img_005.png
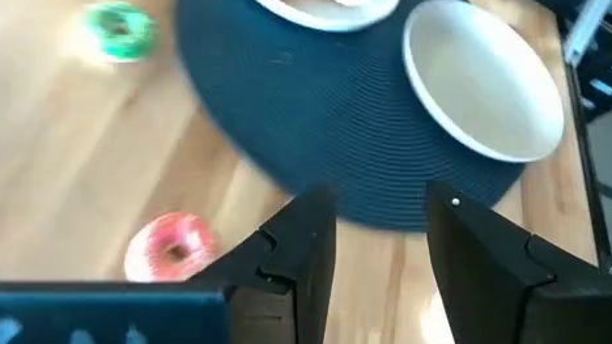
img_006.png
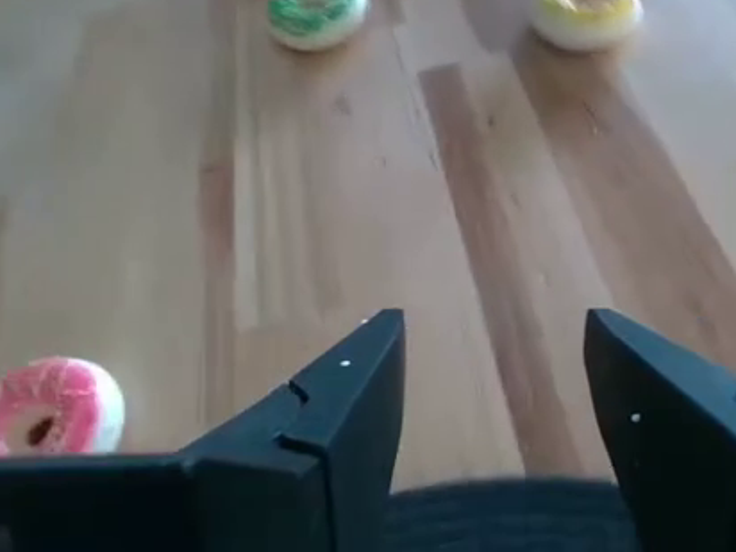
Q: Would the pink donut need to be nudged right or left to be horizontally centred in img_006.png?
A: right
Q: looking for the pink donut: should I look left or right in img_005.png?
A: left
